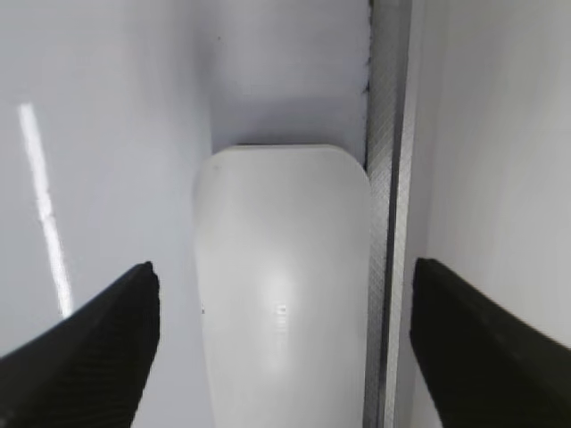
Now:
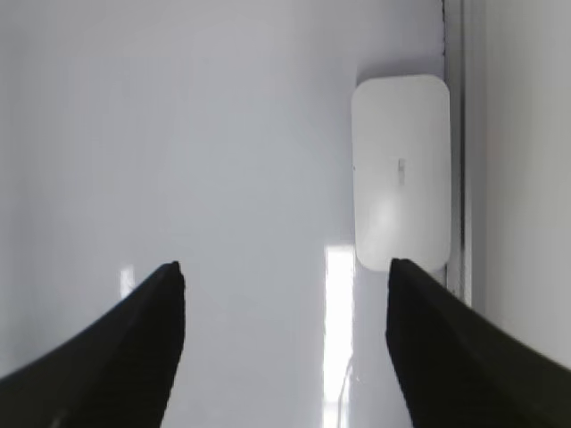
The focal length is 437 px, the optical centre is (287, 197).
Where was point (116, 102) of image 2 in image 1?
out of view
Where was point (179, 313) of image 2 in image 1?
on the gripper
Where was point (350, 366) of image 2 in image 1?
out of view
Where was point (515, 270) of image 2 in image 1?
hidden
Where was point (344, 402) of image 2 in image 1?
out of view
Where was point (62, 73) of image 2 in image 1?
out of view
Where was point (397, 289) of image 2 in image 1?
on the gripper
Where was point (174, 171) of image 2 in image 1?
out of view
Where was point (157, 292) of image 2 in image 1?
on the gripper
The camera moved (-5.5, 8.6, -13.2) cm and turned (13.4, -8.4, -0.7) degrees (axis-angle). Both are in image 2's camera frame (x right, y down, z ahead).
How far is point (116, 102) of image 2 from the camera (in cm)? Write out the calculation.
Same point in image 1: out of view, so can't triangulate
Depth by eye ≈ 34.5 cm
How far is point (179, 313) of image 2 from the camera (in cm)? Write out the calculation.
Same point in image 1: it moves with the camera, so can't triangulate
Depth by eye ≈ 11.4 cm
